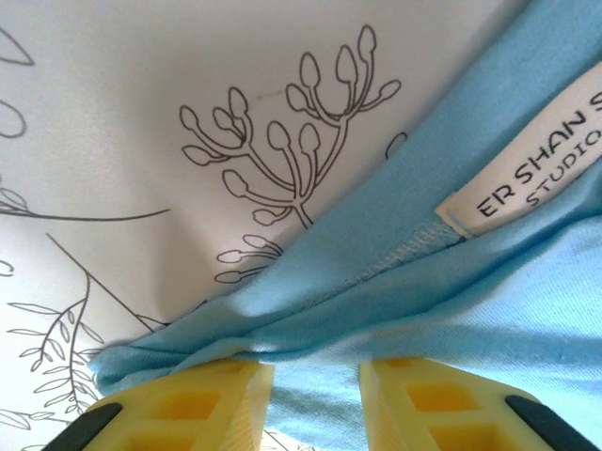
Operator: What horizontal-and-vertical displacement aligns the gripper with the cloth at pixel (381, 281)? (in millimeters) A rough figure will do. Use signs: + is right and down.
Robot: [14, -29]
